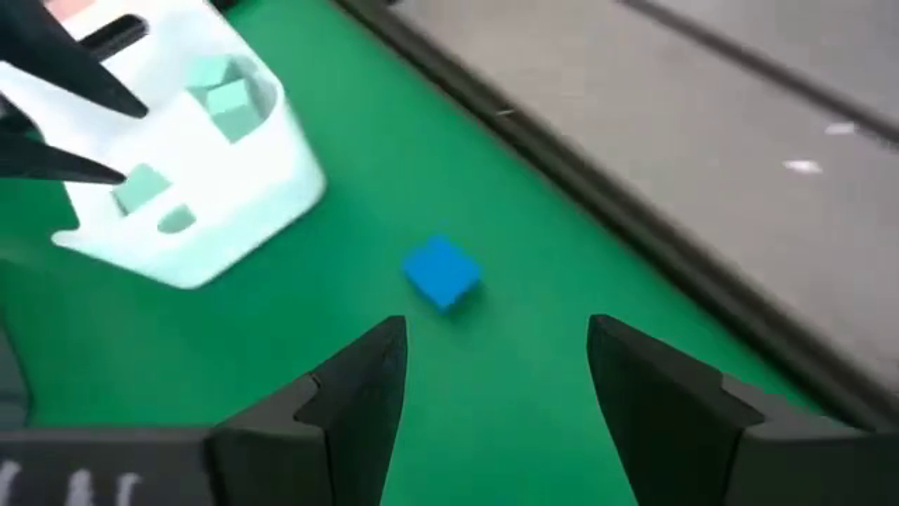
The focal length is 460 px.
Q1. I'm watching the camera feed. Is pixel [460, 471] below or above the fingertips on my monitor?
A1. below

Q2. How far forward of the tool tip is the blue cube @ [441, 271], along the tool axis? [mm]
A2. 134 millimetres

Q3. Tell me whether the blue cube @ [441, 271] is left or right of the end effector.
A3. left

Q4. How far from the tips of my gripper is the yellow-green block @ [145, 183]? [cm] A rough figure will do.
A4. 32 centimetres

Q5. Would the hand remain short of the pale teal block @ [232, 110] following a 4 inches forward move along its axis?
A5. yes

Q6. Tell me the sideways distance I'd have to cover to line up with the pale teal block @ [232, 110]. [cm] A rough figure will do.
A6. left 17 centimetres

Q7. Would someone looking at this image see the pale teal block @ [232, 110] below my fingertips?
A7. no

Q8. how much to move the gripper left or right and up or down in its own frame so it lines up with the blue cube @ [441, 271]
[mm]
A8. left 16 millimetres; down 39 millimetres

